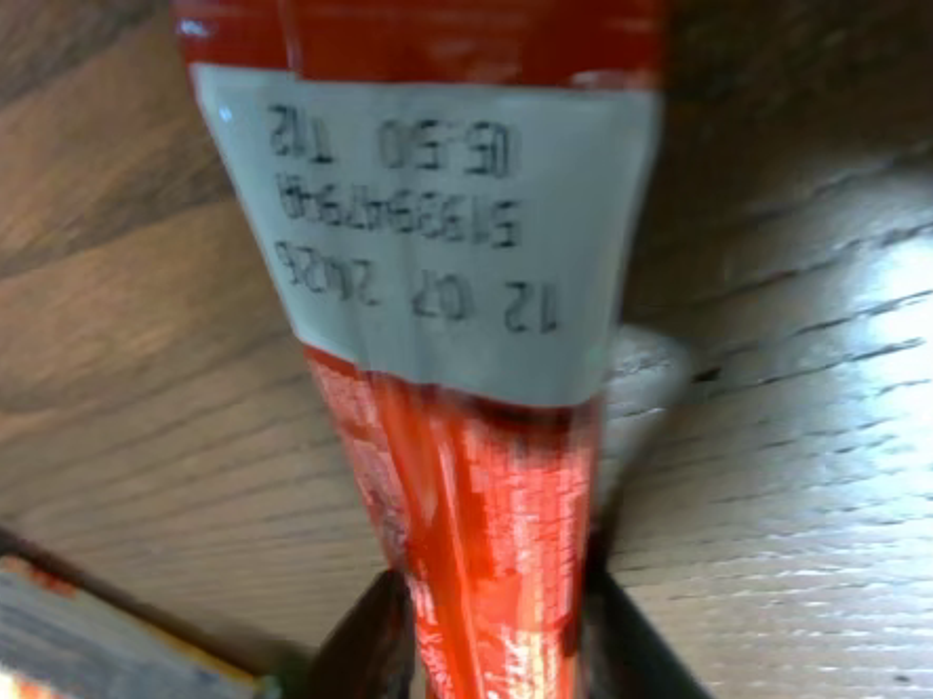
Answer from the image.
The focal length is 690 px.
1. How far laterally do the gripper fingers have to travel to be aligned with the packet located at [434, 125] in m?
0.003 m left
2. My hand camera: how far up or down to the packet located at [434, 125] from my aim in m?
0.068 m up
